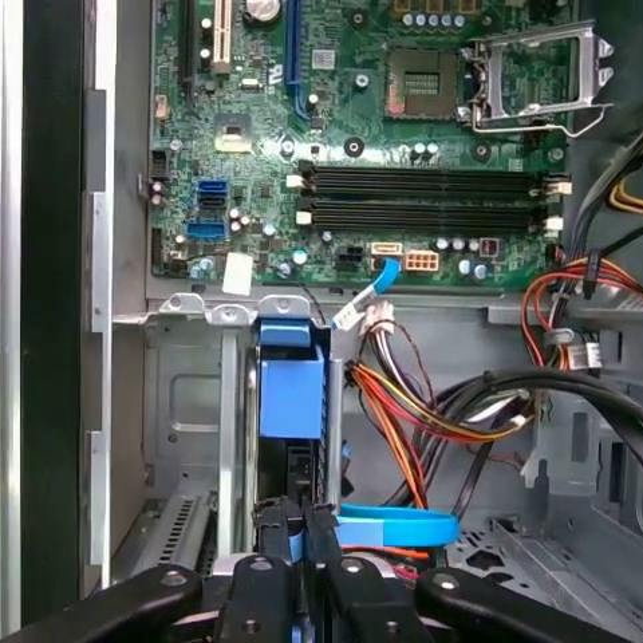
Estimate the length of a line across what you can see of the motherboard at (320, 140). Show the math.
Actual size ≈ 24.8 cm
Edge pixels: (151, 136), (566, 146)
Apparent size = sqrt((566 - 151)^2 + (146 - 136)^2) = 415 px
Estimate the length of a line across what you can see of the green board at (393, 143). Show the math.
Actual size ≈ 24.7 cm
Edge pixels: (151, 140), (565, 146)
Apparent size = sqrt((565 - 151)^2 + (146 - 140)^2) = 414 px
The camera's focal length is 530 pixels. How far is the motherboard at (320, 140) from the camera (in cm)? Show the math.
Depth = focal length * actual size / apparent size = 530 * 24.8 / 415 = 31.7 cm
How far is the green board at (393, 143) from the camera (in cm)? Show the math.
Depth = focal length * actual size / apparent size = 530 * 24.7 / 414 = 31.6 cm
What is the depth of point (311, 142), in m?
0.316
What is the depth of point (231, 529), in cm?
18.7
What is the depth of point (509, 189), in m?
0.308
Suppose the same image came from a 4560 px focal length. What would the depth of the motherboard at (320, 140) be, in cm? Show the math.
Depth = focal length * actual size / apparent size = 4560 * 24.8 / 415 = 272.5 cm
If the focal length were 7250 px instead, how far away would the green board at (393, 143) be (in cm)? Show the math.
Depth = focal length * actual size / apparent size = 7250 * 24.7 / 414 = 432.5 cm
